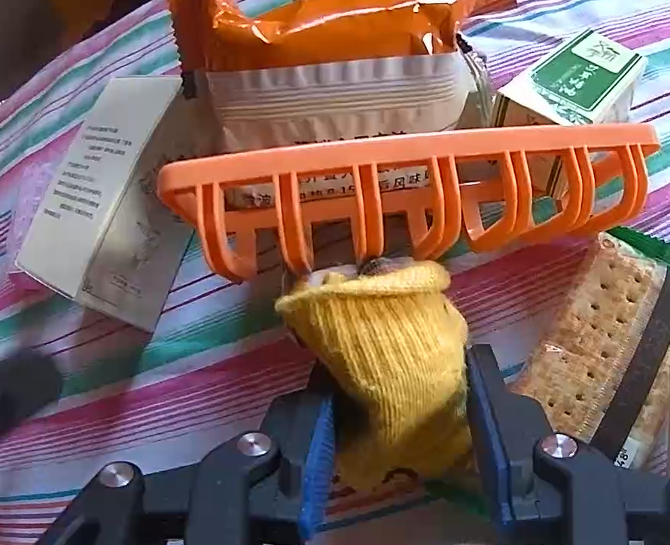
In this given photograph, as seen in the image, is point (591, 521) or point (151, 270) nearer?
point (591, 521)

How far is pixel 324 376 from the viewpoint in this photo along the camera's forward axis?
0.347 feet

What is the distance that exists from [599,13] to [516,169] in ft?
0.506

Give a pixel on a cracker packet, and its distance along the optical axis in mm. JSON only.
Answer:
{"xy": [613, 347], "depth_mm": 121}

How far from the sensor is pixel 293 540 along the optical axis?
7.1 centimetres

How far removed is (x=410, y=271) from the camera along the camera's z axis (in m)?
0.101

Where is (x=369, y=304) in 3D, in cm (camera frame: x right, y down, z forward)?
(0.7, 0.7, 9.5)

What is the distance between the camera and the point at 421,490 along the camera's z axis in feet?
0.456

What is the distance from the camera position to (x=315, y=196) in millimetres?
111

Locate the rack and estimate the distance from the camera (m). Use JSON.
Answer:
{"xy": [406, 196], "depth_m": 0.117}

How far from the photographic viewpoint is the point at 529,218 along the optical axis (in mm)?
112

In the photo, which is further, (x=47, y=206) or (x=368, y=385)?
(x=47, y=206)

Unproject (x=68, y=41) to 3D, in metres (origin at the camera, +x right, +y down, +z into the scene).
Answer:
(-0.525, -0.413, 0.694)

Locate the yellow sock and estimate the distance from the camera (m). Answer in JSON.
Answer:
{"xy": [386, 355], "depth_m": 0.095}

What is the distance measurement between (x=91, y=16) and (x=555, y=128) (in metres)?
0.913

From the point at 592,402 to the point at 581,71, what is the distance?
0.362 ft

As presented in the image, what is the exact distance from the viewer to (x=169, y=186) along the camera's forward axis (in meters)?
0.102

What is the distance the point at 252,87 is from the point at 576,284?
0.377 ft

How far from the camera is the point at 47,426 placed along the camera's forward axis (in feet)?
0.632

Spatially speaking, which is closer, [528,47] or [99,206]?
[99,206]
